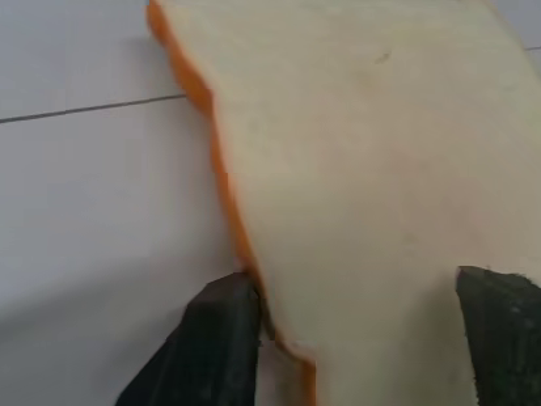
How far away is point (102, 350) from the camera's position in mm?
102

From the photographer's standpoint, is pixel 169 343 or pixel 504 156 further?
pixel 504 156

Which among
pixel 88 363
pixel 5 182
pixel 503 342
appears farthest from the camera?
pixel 5 182

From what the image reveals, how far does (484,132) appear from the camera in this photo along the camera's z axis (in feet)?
0.430

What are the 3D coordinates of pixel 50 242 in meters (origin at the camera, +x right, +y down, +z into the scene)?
(-0.047, 0.009, 0.114)

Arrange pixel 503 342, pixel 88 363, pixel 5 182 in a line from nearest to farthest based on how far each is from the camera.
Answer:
pixel 503 342
pixel 88 363
pixel 5 182

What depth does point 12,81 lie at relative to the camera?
13.9cm

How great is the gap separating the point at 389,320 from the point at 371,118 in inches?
2.08

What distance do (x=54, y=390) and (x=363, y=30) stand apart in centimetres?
11.3

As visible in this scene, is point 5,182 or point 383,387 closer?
point 383,387

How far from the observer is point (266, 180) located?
0.109 meters

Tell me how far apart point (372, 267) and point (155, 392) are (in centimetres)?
5.3

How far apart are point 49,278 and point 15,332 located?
0.041ft

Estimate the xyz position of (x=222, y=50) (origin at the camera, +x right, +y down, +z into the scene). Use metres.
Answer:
(-0.011, -0.035, 0.124)

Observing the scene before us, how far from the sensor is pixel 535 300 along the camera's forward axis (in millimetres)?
76

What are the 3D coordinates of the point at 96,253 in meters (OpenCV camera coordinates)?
(-0.037, 0.011, 0.114)

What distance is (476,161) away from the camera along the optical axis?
0.430ft

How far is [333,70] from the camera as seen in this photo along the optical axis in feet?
0.435

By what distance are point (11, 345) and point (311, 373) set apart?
0.057m

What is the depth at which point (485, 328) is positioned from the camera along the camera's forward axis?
84mm

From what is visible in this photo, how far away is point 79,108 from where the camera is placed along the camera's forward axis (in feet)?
0.447

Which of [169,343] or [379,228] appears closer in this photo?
[169,343]
